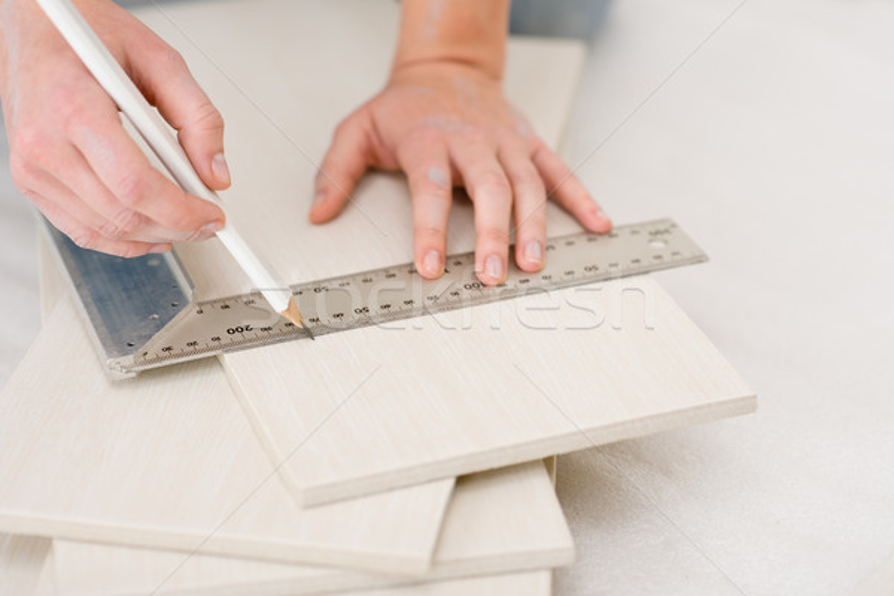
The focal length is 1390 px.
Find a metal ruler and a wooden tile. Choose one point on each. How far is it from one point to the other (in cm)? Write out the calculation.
Metal ruler: pixel (338, 295), depth ≈ 60.5 cm
Wooden tile: pixel (487, 389), depth ≈ 55.2 cm
Offset in the image plane ≈ 7.3 cm
Depth offset = 60.5 - 55.2 = 5.3 cm
Straight-line distance = sqrt(offset in the image plane^2 + depth offset^2) = sqrt(7.3^2 + 5.3^2) = 9.0 cm
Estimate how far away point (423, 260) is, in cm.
61.5
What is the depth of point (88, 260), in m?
0.62
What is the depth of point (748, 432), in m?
0.62
